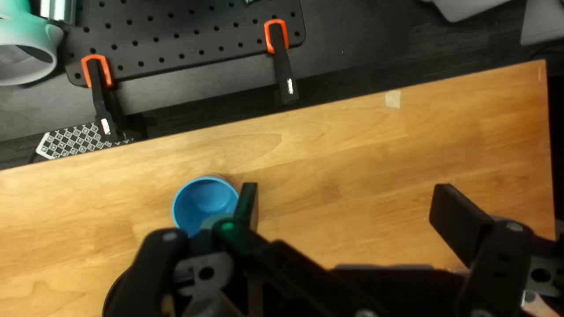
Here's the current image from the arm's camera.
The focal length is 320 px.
The pegboard at pixel (185, 35) sits 40.9 cm from the camera.
The real-world distance between the light blue cup at pixel (205, 200) and the table at pixel (330, 154) is approximately 18.9 cm.
Of the light blue cup at pixel (205, 200) and the surface at (390, 89), the one farther from the camera is the surface at (390, 89).
The table at pixel (330, 154) sits 46.7 cm from the camera.
The 3D distance between the pegboard at pixel (185, 35) and the surface at (46, 282) comes to 37.8 cm.
The surface at (298, 68) has a depth from the camera of 44.2 cm.
Depth comparison of the surface at (46, 282) and the surface at (172, 121): the farther is the surface at (172, 121).
The vector from the surface at (298, 68) to the surface at (172, 121) has a length of 83.7 cm.
